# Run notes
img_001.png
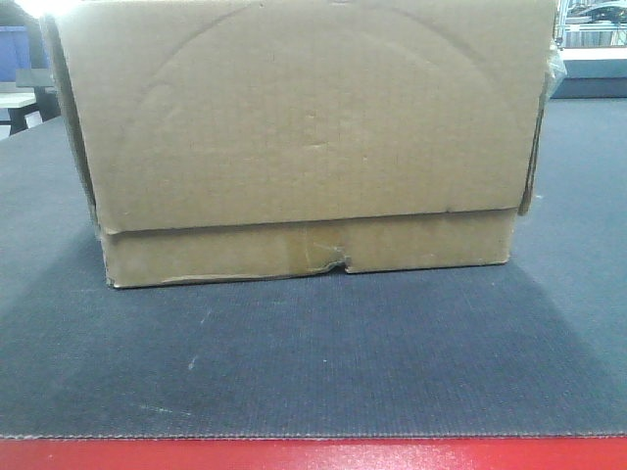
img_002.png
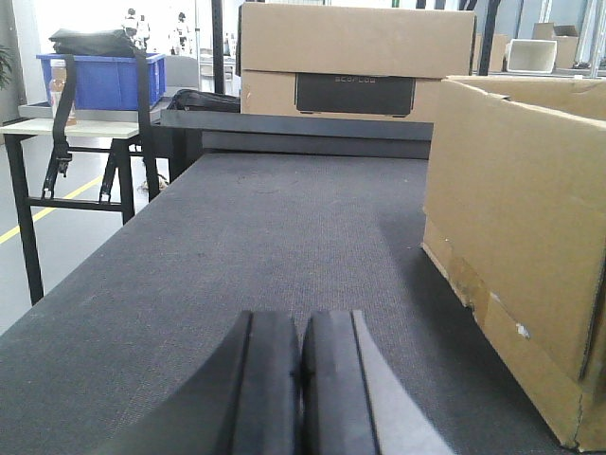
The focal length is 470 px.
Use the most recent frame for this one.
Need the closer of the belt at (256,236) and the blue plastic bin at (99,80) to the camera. The belt
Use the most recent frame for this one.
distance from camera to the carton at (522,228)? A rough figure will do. 323 mm
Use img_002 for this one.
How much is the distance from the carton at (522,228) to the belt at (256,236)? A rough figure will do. 325 mm
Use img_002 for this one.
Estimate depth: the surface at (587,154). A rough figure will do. 254 mm
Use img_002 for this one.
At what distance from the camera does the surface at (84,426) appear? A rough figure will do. 290 mm
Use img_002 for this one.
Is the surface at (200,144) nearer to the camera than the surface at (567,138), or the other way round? The surface at (567,138)
